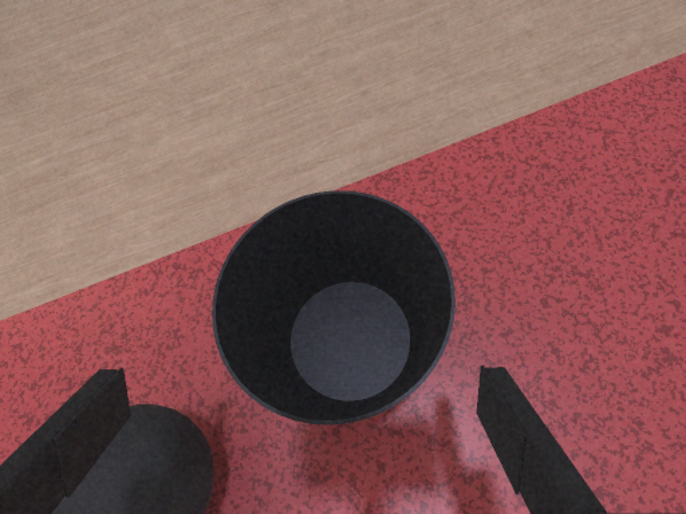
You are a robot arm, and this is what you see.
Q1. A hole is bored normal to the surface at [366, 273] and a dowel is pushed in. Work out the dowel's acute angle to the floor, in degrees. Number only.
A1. 12

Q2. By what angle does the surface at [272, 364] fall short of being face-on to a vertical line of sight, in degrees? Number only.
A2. 79

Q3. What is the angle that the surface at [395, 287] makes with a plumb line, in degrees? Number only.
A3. 12

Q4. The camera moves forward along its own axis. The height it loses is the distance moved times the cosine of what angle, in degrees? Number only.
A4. 25

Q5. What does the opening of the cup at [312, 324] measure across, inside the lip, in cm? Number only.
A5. 9

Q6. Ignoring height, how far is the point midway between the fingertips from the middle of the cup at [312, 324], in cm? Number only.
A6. 4

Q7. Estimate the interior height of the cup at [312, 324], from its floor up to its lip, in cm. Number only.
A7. 7

